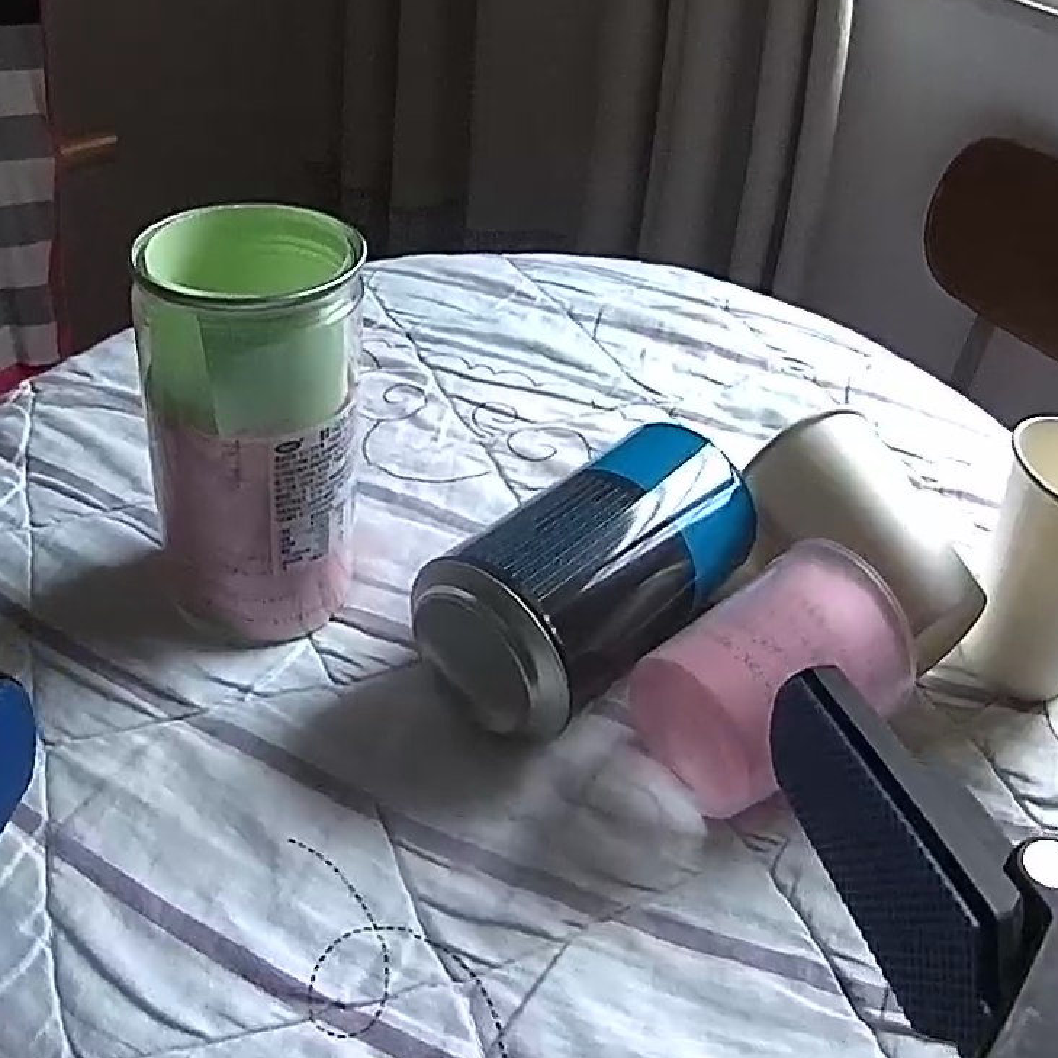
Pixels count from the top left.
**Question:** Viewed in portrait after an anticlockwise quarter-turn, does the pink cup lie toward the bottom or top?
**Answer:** top

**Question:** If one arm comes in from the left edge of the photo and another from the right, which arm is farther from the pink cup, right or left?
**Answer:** left

